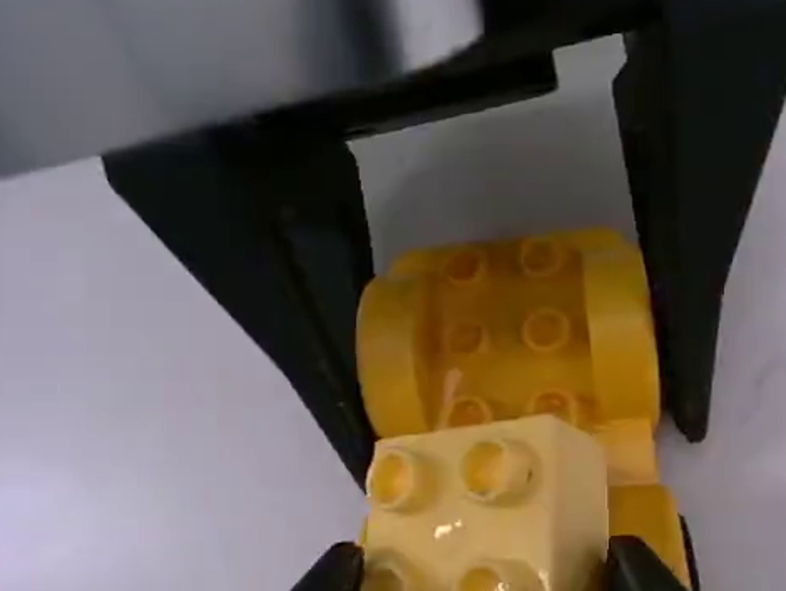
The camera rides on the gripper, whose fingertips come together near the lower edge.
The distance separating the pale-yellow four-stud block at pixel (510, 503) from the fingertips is 0.013 m.
